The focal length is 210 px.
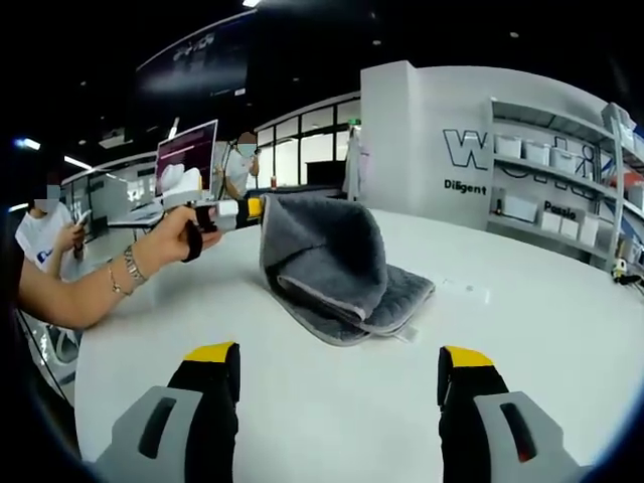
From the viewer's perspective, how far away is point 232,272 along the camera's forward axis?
395mm

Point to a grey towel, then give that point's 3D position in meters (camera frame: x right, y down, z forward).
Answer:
(332, 264), at (-0.001, 0.023, 0.314)

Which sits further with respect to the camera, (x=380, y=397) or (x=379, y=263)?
(x=379, y=263)

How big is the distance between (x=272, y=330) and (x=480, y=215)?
2.514 meters

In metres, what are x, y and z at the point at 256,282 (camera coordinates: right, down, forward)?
(-0.139, 0.060, 0.361)

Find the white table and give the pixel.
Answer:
(523, 332)

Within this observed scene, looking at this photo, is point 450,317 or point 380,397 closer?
point 380,397

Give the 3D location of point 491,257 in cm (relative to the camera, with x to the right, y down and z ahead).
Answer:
(44.5, 2.3, 47.6)

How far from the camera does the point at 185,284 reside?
33.4 cm

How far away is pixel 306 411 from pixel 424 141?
2738 millimetres

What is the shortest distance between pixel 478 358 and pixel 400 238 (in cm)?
56.8

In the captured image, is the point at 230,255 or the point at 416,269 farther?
the point at 230,255

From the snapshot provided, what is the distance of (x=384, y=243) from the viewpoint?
1.906 ft

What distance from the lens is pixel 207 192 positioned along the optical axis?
21.34 inches

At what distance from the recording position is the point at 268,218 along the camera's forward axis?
301mm

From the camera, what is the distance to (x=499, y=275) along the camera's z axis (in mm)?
373

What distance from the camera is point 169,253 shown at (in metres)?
0.234

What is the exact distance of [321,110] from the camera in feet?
11.324

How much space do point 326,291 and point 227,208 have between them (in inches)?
7.30
